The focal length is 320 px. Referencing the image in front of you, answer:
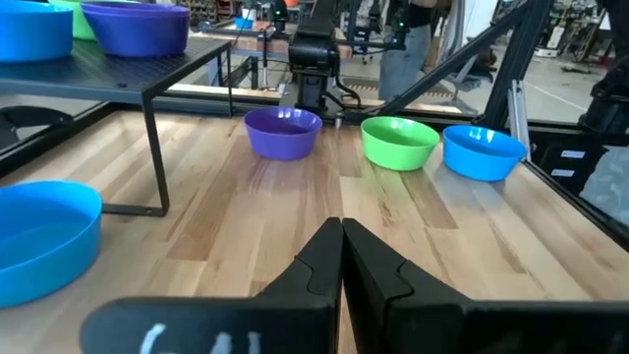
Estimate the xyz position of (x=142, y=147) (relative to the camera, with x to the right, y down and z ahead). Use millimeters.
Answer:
(-260, -47, 471)

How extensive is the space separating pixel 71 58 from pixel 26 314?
0.265m

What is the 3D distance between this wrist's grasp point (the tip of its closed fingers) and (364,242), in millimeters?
25

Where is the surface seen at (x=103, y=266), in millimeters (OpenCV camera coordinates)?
(-185, 76, 274)

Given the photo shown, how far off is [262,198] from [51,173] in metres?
0.266

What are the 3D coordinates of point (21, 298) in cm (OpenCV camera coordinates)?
(-21.7, 8.7, 23.2)

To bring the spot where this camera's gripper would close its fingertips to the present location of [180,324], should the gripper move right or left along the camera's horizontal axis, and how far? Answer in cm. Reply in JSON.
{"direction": "left", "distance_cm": 2.5}

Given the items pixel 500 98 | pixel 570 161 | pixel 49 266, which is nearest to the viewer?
pixel 49 266

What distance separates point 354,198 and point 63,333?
30.0 centimetres

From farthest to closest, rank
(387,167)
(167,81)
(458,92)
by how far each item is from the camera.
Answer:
(458,92) → (387,167) → (167,81)

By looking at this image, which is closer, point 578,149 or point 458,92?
point 578,149

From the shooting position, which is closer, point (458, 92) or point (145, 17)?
point (145, 17)

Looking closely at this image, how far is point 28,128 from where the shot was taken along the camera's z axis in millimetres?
453

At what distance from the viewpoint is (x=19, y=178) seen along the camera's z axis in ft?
1.236

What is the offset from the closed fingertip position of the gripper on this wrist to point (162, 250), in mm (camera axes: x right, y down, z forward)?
(-155, 47, 188)

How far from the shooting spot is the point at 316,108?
60.6cm

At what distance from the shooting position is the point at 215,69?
1.635m

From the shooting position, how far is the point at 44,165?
1.329 feet

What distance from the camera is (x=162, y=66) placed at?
0.351 m

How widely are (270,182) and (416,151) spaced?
20.6 centimetres

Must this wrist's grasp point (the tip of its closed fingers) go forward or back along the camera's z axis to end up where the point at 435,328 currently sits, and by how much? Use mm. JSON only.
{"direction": "back", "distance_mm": 66}

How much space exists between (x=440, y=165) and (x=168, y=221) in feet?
1.291

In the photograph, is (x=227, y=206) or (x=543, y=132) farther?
(x=543, y=132)

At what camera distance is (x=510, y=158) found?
436 millimetres

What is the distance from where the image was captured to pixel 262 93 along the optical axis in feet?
2.271

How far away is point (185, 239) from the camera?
0.312m

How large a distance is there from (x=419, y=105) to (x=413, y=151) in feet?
1.052
